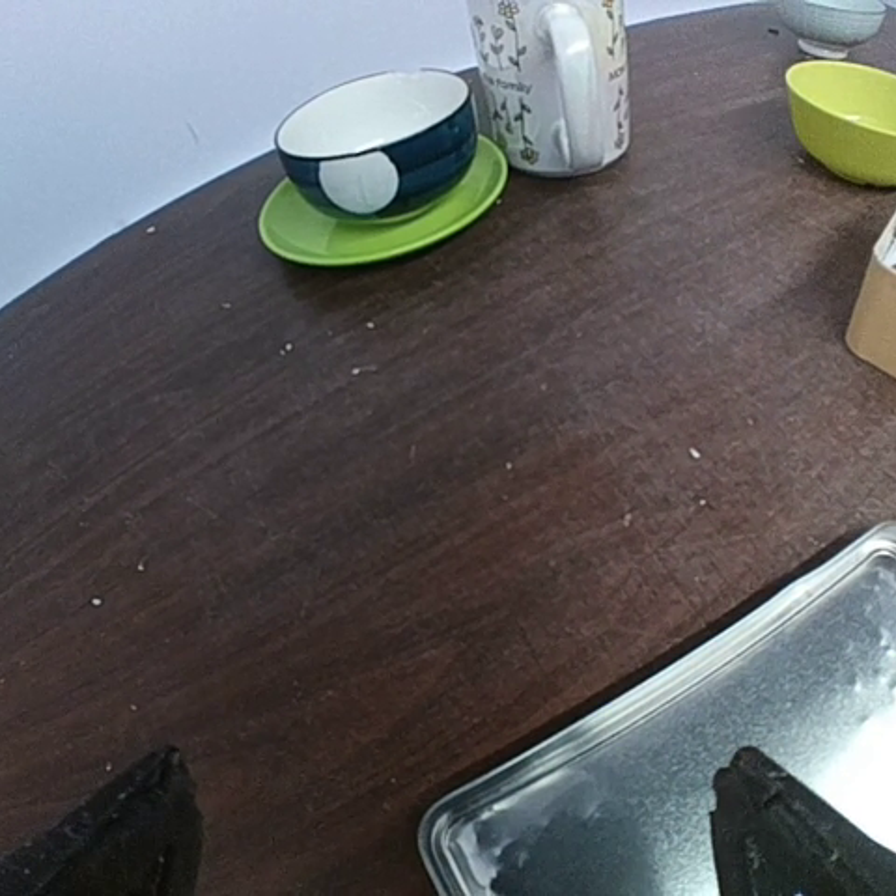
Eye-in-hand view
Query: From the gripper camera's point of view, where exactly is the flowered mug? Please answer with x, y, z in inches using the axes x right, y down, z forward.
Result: [2.1, -8.2, 10.7]
